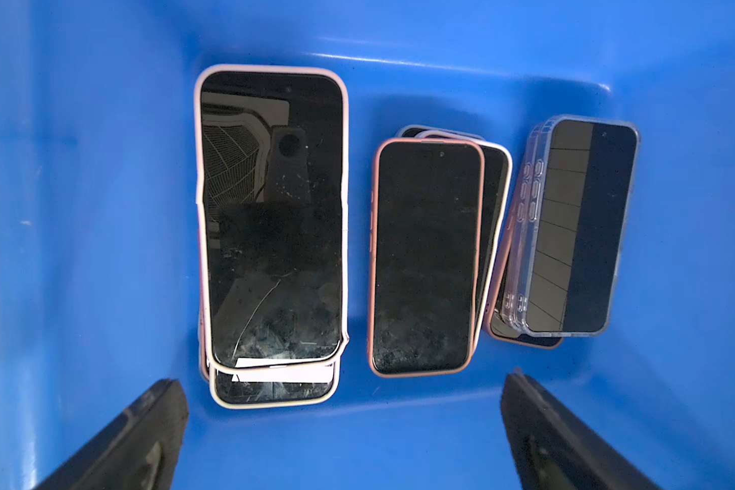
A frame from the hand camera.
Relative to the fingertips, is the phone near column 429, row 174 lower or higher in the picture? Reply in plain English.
In the picture, the phone near column 429, row 174 appears higher than the fingertips.
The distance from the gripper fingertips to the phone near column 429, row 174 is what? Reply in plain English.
Distance is 151 millimeters.
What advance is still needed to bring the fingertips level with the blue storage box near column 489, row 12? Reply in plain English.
Still 140 millimeters.
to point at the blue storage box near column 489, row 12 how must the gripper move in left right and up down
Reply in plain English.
Shift 85 millimeters right and 88 millimeters up.
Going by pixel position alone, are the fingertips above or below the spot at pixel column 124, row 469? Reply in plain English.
In the 2D image, the fingertips are above the spot at pixel column 124, row 469.
